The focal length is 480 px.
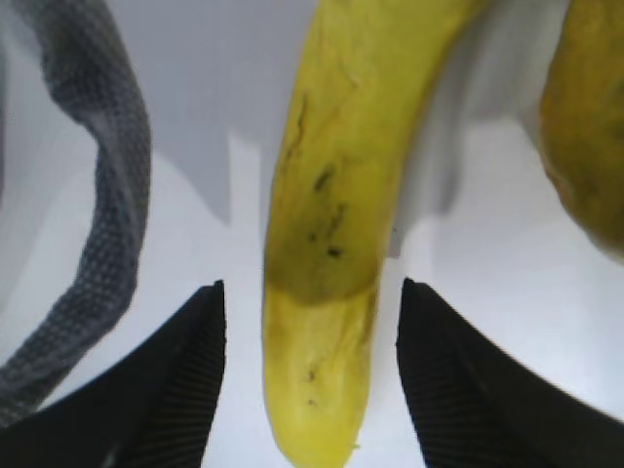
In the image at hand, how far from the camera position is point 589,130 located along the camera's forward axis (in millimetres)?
88

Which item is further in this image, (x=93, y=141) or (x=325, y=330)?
(x=93, y=141)

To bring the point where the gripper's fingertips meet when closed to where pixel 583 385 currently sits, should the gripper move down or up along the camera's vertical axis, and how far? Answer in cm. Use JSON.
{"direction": "down", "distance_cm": 2.4}

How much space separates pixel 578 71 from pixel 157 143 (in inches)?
4.84

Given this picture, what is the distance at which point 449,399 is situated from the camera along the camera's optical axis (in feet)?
0.278

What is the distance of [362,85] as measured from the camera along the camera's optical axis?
0.330 ft

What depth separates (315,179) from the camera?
109 millimetres

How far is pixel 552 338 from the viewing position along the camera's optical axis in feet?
0.462

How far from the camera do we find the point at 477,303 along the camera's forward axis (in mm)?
144

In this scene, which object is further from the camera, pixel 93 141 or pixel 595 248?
pixel 93 141

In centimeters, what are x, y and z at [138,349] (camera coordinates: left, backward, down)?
(3.2, -8.7, 2.4)

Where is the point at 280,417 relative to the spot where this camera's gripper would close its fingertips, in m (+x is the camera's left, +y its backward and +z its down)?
(0.008, -0.012, 0.030)

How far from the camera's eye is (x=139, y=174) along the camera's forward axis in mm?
162

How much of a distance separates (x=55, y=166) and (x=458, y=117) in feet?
0.453

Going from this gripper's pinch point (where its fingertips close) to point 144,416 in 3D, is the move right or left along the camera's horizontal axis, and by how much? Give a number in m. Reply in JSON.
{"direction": "left", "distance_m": 0.022}

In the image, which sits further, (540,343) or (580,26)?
(540,343)

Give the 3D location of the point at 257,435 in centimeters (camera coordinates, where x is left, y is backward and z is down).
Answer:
(2.1, -17.9, 8.2)

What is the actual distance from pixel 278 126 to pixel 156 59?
4.5 centimetres

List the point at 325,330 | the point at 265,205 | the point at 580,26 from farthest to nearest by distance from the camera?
1. the point at 265,205
2. the point at 325,330
3. the point at 580,26

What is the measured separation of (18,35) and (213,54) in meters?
0.072

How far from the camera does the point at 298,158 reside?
110mm

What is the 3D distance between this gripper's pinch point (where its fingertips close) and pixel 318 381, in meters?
0.018

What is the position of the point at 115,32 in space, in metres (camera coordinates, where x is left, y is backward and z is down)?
(0.063, -0.153, -0.058)

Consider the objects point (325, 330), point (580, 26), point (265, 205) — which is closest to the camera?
point (580, 26)

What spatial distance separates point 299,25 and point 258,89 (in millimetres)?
22

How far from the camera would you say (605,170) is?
0.087m

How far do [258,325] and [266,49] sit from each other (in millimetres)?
91
